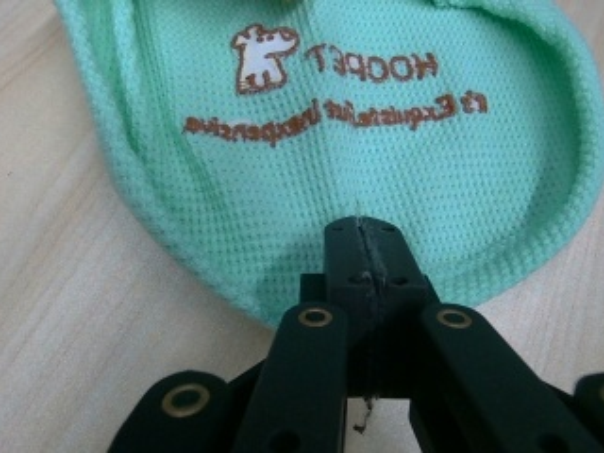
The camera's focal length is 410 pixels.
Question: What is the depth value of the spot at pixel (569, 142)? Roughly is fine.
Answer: about 13 centimetres

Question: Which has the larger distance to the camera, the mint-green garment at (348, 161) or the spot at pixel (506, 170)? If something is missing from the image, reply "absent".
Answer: the spot at pixel (506, 170)

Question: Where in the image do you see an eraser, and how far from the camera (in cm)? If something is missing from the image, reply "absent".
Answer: absent

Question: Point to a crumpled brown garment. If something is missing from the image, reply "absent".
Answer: absent

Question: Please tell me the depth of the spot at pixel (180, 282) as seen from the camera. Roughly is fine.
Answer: about 11 centimetres

